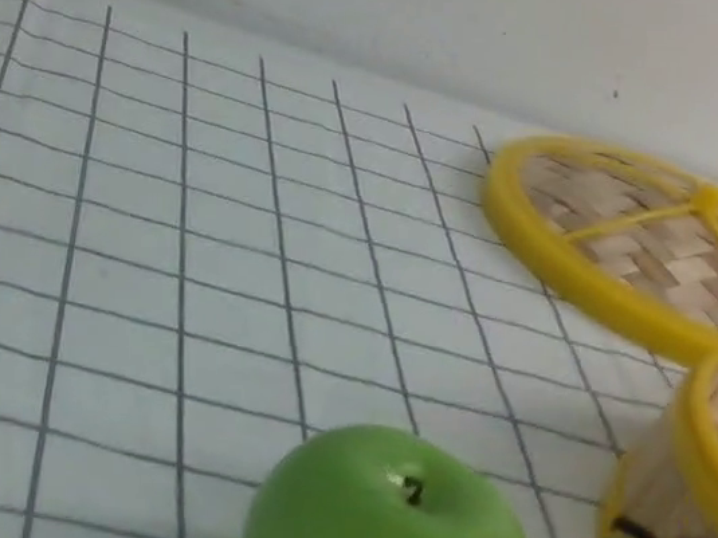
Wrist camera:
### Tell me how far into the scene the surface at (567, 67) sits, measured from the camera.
The camera is 77.2 centimeters from the surface at (567, 67).

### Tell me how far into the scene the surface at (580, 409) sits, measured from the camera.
The camera is 53.3 centimeters from the surface at (580, 409).

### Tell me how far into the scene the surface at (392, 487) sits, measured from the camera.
The camera is 32.0 centimeters from the surface at (392, 487).

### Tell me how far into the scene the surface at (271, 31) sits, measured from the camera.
The camera is 74.1 centimeters from the surface at (271, 31).

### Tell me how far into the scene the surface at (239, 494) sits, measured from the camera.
The camera is 39.6 centimeters from the surface at (239, 494).

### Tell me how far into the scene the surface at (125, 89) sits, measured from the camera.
The camera is 62.3 centimeters from the surface at (125, 89).

